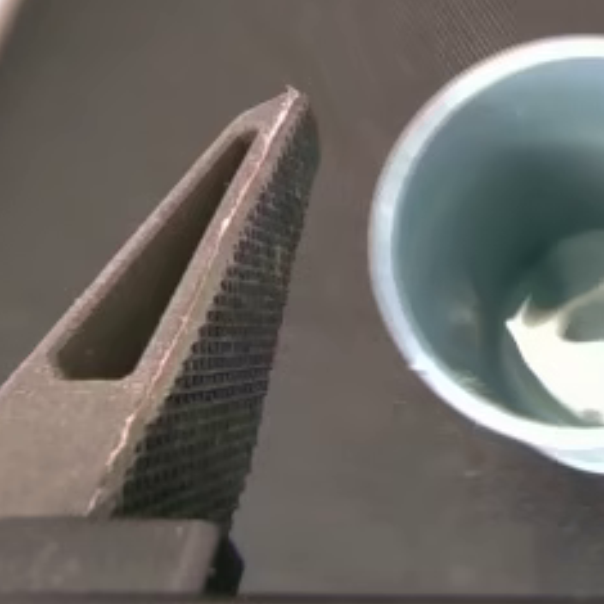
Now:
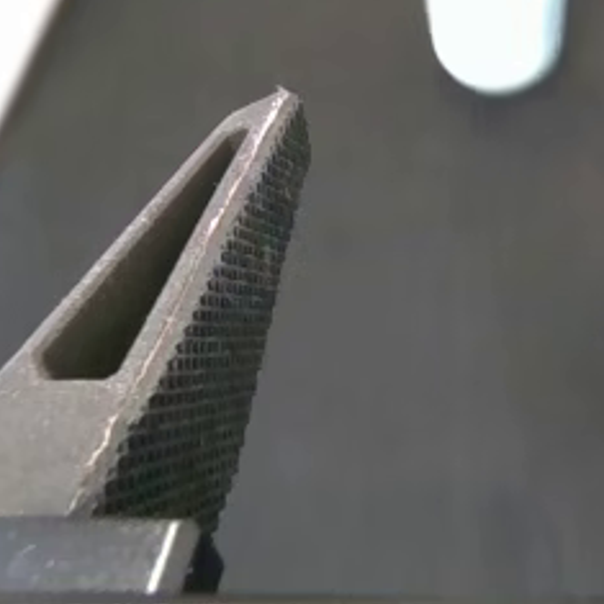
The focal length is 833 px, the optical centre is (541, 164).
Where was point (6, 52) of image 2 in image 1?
out of view
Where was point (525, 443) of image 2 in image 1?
out of view
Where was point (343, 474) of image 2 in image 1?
out of view
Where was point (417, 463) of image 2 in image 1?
out of view
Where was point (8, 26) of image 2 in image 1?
out of view
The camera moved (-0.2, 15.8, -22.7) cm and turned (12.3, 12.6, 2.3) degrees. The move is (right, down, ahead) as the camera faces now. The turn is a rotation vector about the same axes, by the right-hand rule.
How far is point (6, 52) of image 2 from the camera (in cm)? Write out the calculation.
In image 1: out of view, so can't triangulate
Depth by eye ≈ 43.6 cm
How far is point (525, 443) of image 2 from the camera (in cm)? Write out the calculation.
In image 1: out of view, so can't triangulate
Depth by eye ≈ 32.0 cm
